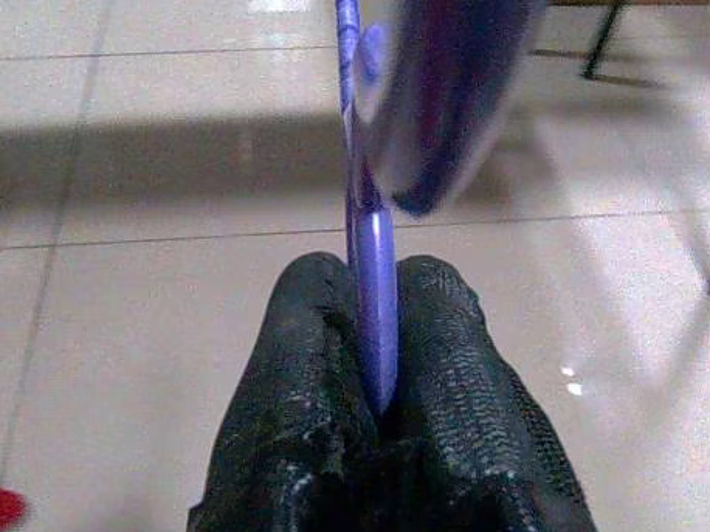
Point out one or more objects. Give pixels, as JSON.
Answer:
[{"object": "hanger", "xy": [369, 266]}]

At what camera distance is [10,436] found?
0.829 m

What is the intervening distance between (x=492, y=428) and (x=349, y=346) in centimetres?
1.8

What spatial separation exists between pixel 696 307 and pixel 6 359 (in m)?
1.037

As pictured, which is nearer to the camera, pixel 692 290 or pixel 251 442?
pixel 251 442

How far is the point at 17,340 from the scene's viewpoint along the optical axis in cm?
90.4

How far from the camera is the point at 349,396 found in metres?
0.063

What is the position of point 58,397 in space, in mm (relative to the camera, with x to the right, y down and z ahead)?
(-416, 185, 857)

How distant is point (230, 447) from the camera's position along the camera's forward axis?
0.061m

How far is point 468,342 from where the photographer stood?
0.228ft

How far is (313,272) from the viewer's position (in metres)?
0.082

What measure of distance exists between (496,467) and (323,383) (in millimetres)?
18

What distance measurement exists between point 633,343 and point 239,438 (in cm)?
97.7

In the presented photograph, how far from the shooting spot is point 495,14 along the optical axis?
0.063 meters

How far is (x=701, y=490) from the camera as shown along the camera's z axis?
83.8cm

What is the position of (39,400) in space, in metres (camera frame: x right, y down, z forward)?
(-0.442, 0.190, 0.855)

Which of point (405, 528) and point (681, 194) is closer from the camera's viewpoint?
point (405, 528)
